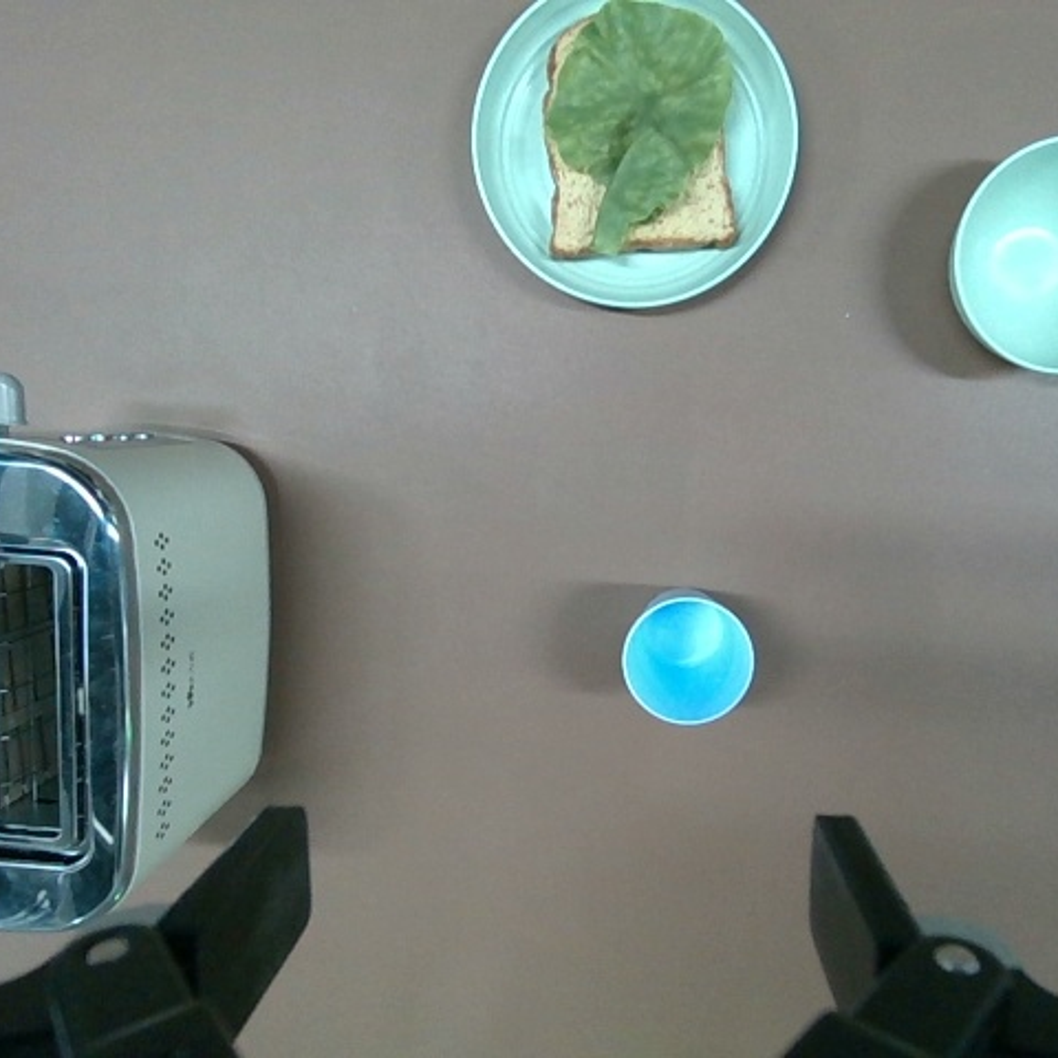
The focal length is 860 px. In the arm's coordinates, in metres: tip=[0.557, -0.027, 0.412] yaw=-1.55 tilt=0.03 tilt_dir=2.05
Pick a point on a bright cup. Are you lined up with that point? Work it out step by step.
Bright cup: at (688, 655)
Where the gripper would land: (615, 568)
Error right in the picture ≈ 0.049 m
Error up in the picture ≈ -0.060 m
Picture right, in the arm's axes = (cos(yaw), sin(yaw)) = (cos(-1.55), sin(-1.55)) = (0.021, -1.000)
Picture up, in the arm's axes = (-sin(yaw), cos(yaw)) = (1.000, 0.021)
Move = error right × picture right + error up × picture up = 0.049 × (0.021, -1.000) + (-0.060) × (1.000, 0.021) = (-0.059, -0.050) m
New position = tip + move = (0.557, -0.027) + (-0.059, -0.050) = (0.498, -0.077) m
Distance to move = √((-0.059)² + (-0.050)²) = 0.077 m
Lined up (within 0.02 m)? 0.077 ≥ 0.02, so no
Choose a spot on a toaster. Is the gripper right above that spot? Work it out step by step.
Toaster: at (95, 560)
Where the gripper would land: (615, 568)
Error right in the picture ≈ -0.243 m
Error up in the picture ≈ 0.031 m
Picture right, in the arm's axes = (cos(yaw), sin(yaw)) = (cos(-1.55), sin(-1.55)) = (0.021, -1.000)
Picture up, in the arm's axes = (-sin(yaw), cos(yaw)) = (1.000, 0.021)
Move = error right × picture right + error up × picture up = -0.243 × (0.021, -1.000) + 0.031 × (1.000, 0.021) = (0.026, 0.244) m
New position = tip + move = (0.557, -0.027) + (0.026, 0.244) = (0.583, 0.217) m
Distance to move = √(0.026² + 0.244²) = 0.245 m
Lined up (within 0.02 m)? 0.245 ≥ 0.02, so no
